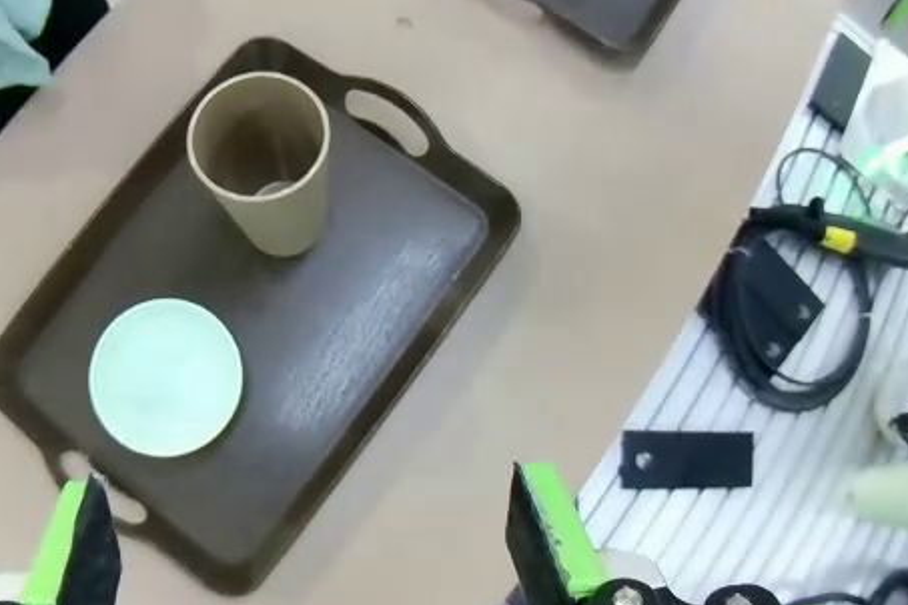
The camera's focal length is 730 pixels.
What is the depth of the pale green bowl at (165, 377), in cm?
53.6
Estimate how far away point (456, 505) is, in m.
0.545
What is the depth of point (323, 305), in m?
0.576
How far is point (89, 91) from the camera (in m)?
0.626
